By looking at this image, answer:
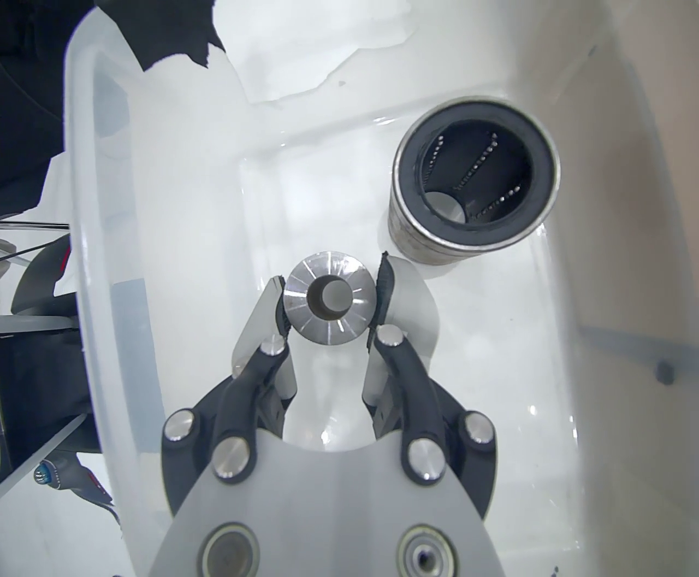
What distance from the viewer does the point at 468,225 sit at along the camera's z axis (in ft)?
0.268

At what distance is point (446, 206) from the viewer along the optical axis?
0.472 feet

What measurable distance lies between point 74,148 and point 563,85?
0.191 m

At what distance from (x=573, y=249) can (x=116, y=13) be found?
20.9 cm

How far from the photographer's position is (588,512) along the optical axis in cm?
12.4

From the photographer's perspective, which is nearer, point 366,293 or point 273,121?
point 366,293

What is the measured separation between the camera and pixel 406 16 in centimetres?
15.4

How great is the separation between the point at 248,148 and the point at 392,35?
0.115 metres

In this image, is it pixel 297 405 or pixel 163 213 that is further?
pixel 297 405

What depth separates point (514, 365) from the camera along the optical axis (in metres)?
0.140

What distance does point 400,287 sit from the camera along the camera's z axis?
0.340 feet

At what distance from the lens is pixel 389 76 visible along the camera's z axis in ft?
0.413

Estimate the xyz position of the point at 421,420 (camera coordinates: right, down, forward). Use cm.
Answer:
(2.0, 3.7, 6.5)

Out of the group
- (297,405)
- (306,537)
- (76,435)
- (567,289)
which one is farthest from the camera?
(76,435)

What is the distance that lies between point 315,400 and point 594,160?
183 mm

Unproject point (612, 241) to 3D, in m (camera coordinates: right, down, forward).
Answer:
(0.110, -0.014, 0.099)

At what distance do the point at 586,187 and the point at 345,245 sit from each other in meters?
0.119

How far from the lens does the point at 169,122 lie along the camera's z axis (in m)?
0.116

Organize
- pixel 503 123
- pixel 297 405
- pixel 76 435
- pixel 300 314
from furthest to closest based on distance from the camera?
pixel 76 435, pixel 297 405, pixel 300 314, pixel 503 123

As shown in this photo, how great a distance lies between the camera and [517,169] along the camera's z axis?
3.32 inches

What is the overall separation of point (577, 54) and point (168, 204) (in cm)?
18.4

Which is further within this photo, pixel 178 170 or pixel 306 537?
pixel 178 170

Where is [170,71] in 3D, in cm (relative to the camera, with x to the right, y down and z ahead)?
(-7.1, -8.4, 10.0)
